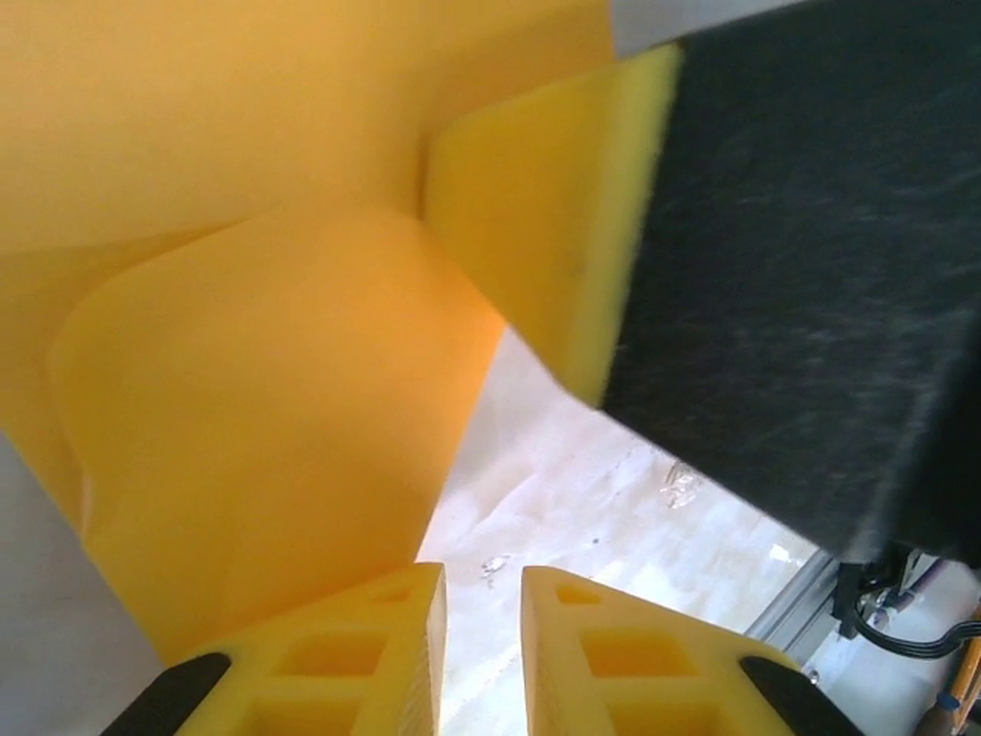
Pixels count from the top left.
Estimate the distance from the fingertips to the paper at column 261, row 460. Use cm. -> 4.0 cm.
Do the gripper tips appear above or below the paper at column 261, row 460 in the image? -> Below.
